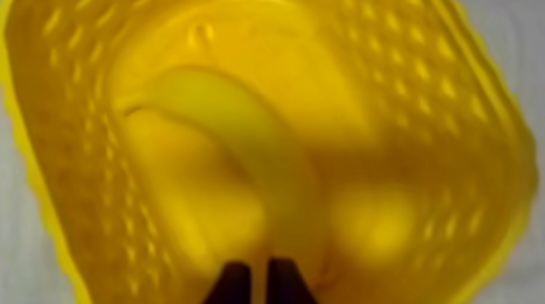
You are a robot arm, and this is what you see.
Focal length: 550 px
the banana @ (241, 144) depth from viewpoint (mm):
297
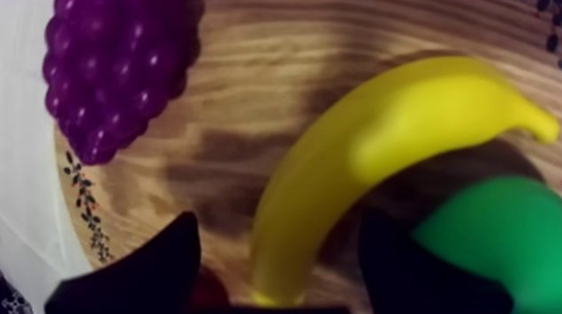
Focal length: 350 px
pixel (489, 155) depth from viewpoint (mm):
118
